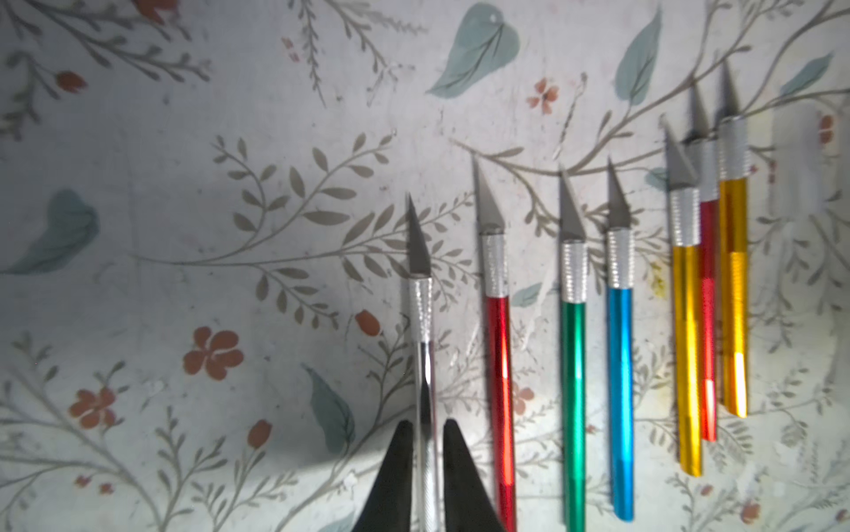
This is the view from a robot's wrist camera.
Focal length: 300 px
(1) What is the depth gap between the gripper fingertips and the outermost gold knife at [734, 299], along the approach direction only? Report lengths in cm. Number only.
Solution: 3.8
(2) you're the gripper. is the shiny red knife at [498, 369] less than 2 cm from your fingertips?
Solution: no
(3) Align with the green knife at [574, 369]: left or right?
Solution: right
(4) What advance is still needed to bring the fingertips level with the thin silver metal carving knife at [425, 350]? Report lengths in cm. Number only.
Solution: 1.8
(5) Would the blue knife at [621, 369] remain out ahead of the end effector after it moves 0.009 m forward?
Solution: yes
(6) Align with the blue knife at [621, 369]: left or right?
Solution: right
